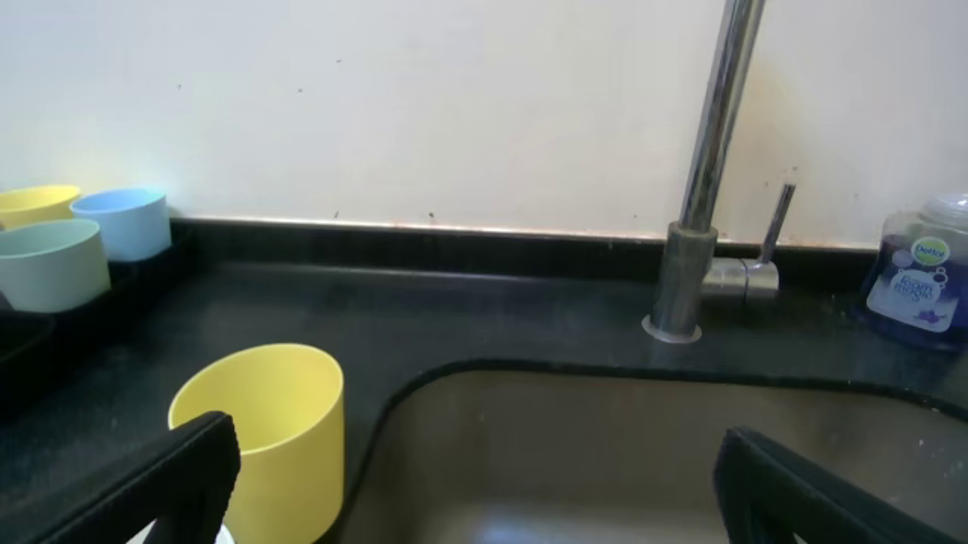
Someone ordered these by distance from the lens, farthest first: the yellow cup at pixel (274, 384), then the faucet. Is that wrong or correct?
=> Wrong.
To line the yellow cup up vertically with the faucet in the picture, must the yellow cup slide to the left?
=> No.
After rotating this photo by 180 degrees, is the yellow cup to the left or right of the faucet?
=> Right.
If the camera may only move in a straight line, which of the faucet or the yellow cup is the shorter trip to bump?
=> The yellow cup.
